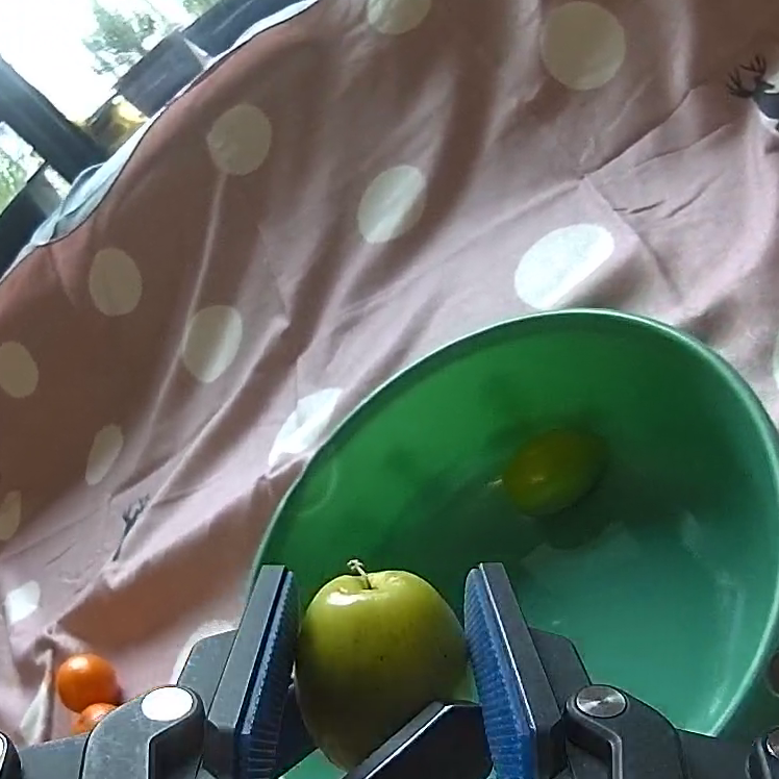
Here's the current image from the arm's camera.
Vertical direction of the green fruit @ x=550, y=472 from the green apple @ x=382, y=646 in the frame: up
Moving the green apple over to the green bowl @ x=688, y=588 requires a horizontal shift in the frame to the right.
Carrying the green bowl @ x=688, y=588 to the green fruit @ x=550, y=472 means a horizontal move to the left in the frame.
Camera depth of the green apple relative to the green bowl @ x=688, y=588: closer.
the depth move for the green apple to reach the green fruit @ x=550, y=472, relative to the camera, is farther
